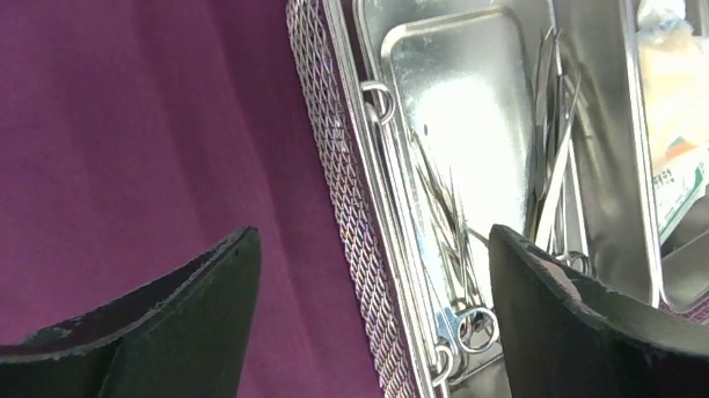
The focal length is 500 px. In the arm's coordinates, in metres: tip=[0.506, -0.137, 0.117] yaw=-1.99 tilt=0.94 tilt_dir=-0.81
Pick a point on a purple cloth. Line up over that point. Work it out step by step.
Purple cloth: at (95, 138)
Where the gripper would land: (280, 208)
Offset right in the image ~ -0.075 m
Offset up in the image ~ 0.032 m
Image right, in the arm's axes = (cos(yaw), sin(yaw)) = (cos(-1.99), sin(-1.99)) = (-0.407, -0.913)
Image up, in the arm's axes = (-sin(yaw), cos(yaw)) = (0.913, -0.407)
Move = offset right * image right + offset up * image up = -0.075 * (-0.407, -0.913) + 0.032 * (0.913, -0.407) = (0.060, 0.055) m
New position = tip + move = (0.506, -0.137) + (0.060, 0.055) = (0.566, -0.082) m
Length of the move = sqrt(0.060**2 + 0.055**2) = 0.081 m
Lined up to begin with (within 0.02 m)? 0.081 >= 0.02, so no
